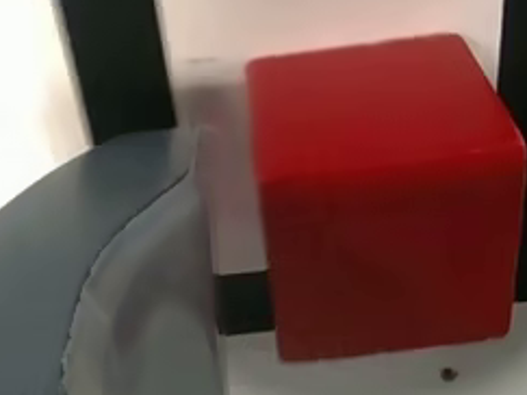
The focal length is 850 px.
Could you tell me the width of the red cube in centimeters? No need to be exact. 4 centimeters
